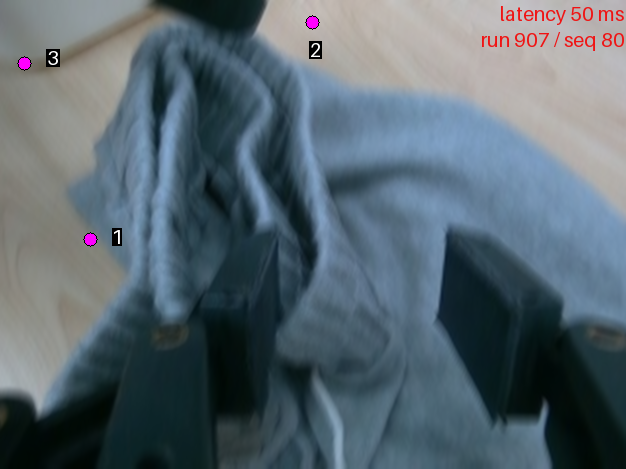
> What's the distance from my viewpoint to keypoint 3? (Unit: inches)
10.7
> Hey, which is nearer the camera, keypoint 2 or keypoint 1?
keypoint 1
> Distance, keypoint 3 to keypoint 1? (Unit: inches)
5.6
